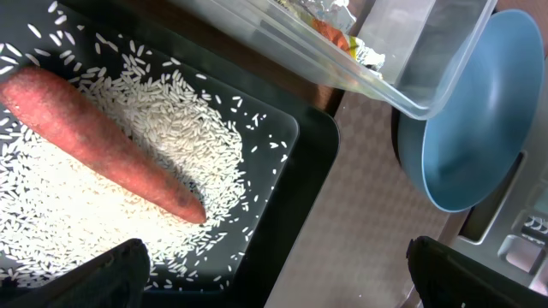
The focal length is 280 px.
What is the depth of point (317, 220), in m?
0.271
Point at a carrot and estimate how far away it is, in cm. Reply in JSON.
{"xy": [48, 105], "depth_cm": 12.6}
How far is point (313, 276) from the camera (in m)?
0.294
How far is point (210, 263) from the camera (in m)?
0.228
